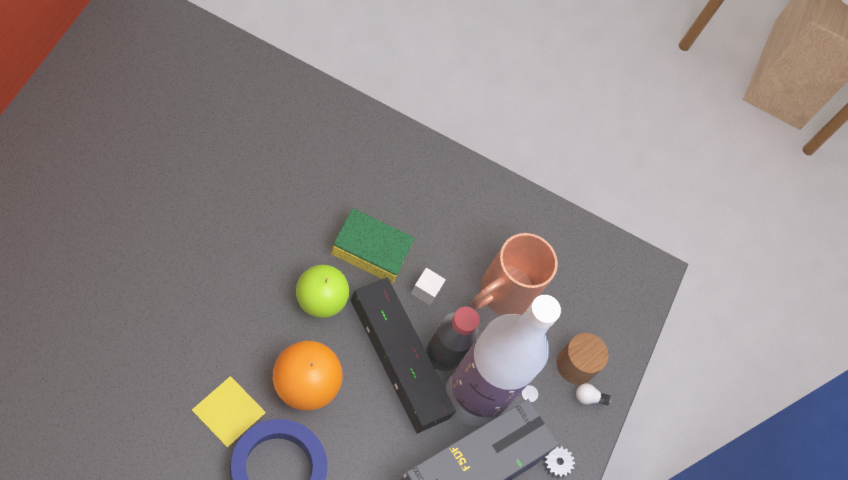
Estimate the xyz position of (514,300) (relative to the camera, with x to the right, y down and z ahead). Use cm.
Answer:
(11.1, 7.5, 150.2)

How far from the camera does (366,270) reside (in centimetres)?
153.2

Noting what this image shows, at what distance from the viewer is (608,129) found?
9.076ft

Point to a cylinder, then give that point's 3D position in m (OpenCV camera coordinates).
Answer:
(582,358), at (0.194, 0.145, 1.495)

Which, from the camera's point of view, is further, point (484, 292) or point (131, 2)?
point (131, 2)

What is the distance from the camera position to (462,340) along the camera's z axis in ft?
4.648

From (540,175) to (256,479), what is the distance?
55.81 inches

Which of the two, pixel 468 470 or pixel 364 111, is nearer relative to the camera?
pixel 468 470

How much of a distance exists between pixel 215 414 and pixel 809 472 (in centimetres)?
80.3

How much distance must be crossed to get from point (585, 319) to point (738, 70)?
5.032 ft

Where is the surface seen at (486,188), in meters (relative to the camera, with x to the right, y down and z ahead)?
(0.083, -0.068, 1.621)

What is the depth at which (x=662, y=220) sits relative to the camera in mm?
2696

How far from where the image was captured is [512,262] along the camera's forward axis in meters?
1.566

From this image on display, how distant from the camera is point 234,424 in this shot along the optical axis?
141.9 centimetres

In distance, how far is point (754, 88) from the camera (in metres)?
2.824

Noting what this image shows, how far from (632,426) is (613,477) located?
0.385 ft

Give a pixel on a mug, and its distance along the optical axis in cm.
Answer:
(524, 267), 156.6 cm

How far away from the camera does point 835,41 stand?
259.8cm

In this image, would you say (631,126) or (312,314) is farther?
(631,126)
